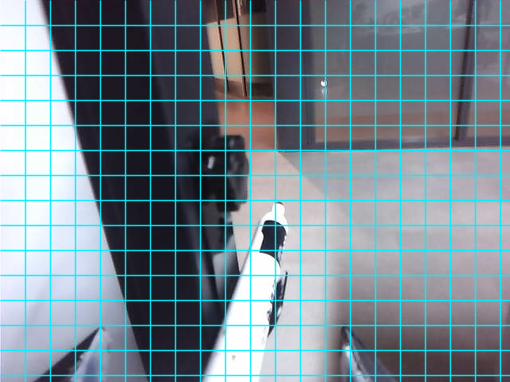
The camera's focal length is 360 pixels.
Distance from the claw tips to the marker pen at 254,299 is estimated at 3.6cm.
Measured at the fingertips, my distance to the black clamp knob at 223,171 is 4.6cm.
